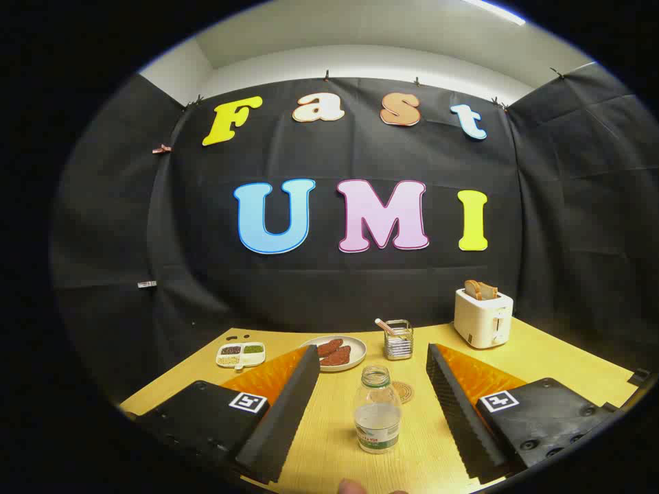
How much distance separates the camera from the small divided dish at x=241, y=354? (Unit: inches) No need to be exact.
Around 22 inches.
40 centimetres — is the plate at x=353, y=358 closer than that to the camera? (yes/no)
No.
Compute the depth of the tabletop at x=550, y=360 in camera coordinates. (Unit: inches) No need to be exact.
Around 11 inches.
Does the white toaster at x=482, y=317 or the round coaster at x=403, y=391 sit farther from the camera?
The white toaster.
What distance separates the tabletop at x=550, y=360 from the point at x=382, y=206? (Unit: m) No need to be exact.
Around 0.82 metres.
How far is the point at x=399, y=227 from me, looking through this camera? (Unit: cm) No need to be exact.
Around 81 centimetres.
